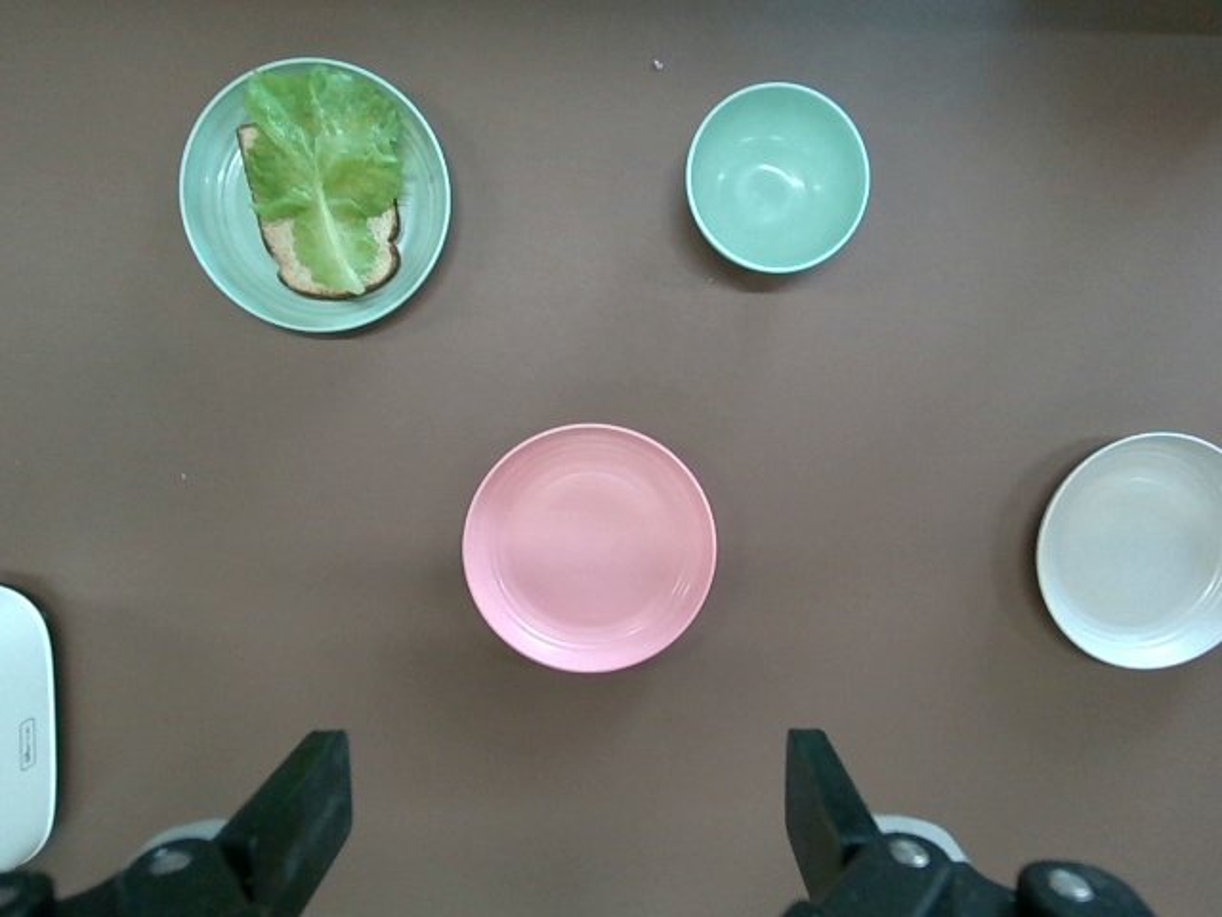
<question>What's the pink plate at (x=590, y=547)'s width?</question>
<answer>Looks like 19.9 cm.</answer>
<question>What distance separates the beige plate at (x=1137, y=551) from the camera?</question>
<answer>About 60.8 cm from the camera.</answer>
<question>In three-dimensional space, how far apart are the beige plate at (x=1137, y=551) and the pink plate at (x=590, y=547)?</question>
<answer>Looks like 45.2 cm.</answer>
<question>What depth does the camera see the pink plate at (x=590, y=547) at?</question>
<answer>Estimated at 60.1 cm.</answer>
